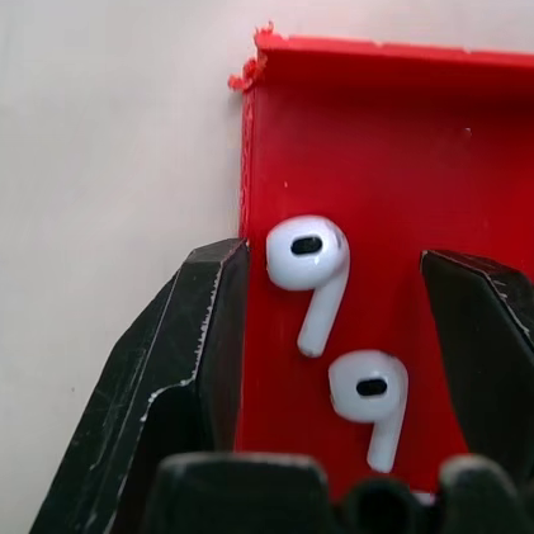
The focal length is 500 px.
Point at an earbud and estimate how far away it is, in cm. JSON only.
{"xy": [306, 247], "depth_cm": 9.9}
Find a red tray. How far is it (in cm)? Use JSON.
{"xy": [520, 160], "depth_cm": 11.0}
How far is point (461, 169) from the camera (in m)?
0.108
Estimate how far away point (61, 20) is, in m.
0.103
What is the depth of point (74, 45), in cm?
10.4
